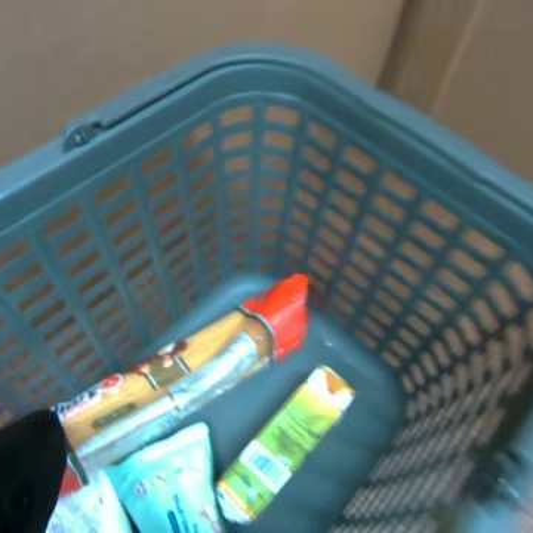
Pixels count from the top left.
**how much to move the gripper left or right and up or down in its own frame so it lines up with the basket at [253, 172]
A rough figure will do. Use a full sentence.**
In the end effector's frame, pointing the fingers straight at the basket at [253, 172] calls for a shift of 5 centimeters left and 3 centimeters down.

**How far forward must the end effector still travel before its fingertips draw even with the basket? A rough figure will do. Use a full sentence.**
To be level with the basket, the gripper must still advance 33 centimeters.

